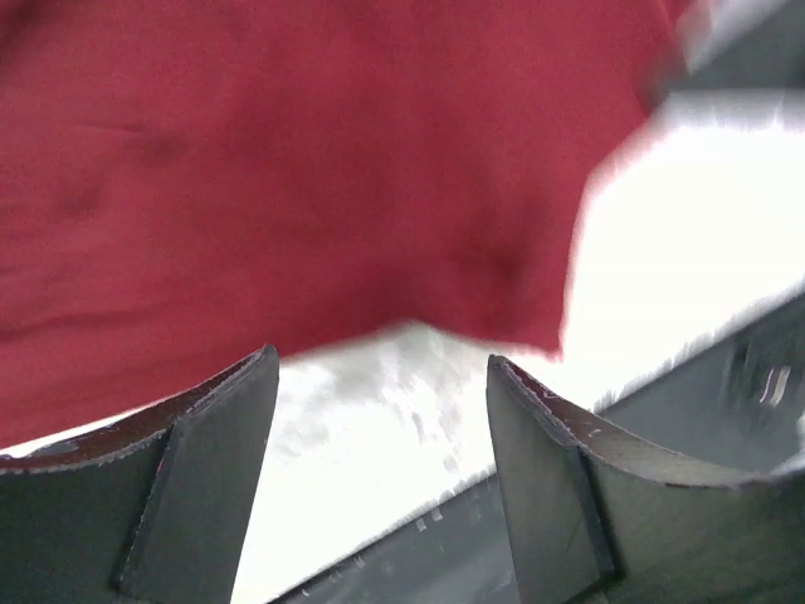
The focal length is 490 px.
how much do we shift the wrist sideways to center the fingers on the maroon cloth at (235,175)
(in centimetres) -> 7.6 cm to the left, roughly.
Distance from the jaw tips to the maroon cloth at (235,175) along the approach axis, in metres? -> 0.119 m forward.
